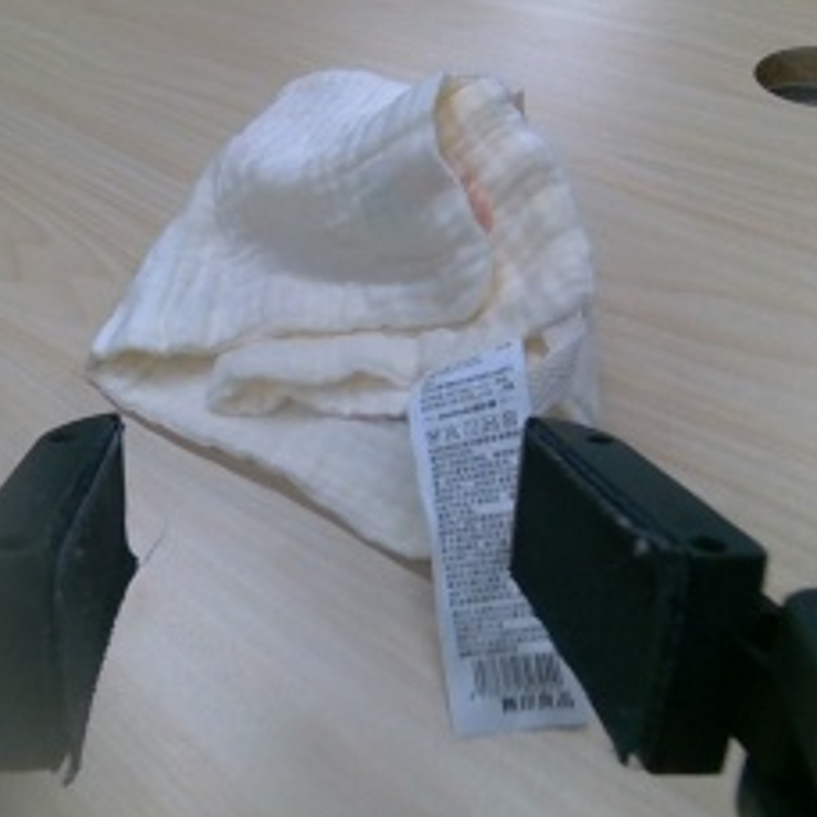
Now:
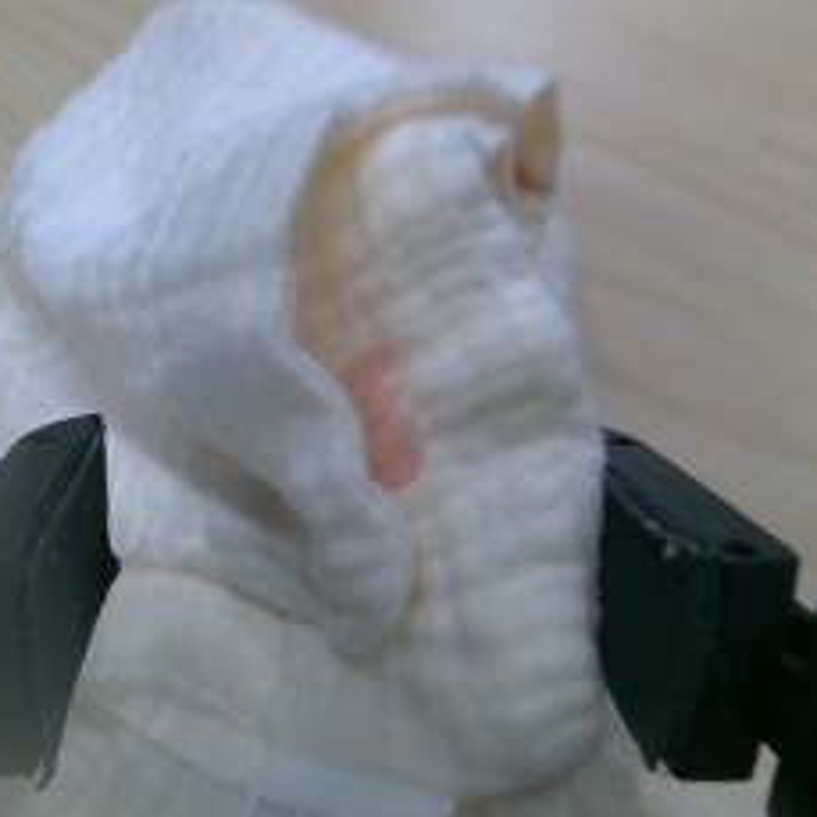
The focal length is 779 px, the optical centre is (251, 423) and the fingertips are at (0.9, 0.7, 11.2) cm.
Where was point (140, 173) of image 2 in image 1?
[315, 140]
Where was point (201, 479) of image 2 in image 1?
[363, 278]
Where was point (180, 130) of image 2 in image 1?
[331, 123]
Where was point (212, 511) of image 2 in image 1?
[371, 291]
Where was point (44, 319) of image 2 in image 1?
[250, 228]
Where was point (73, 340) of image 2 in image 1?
[279, 227]
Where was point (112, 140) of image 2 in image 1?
[288, 133]
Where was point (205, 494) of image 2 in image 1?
[366, 285]
